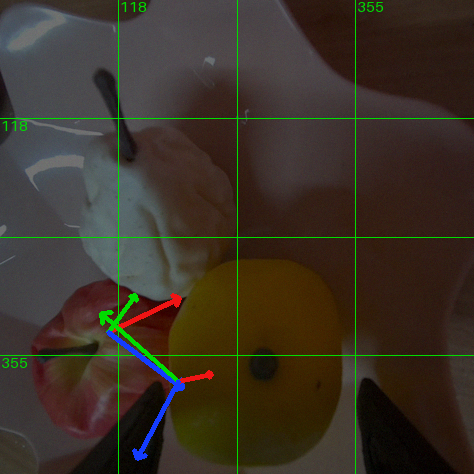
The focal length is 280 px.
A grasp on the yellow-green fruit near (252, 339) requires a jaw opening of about 4.9 cm.
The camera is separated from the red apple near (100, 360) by 10.8 cm.
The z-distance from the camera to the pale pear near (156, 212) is 8.6 cm.
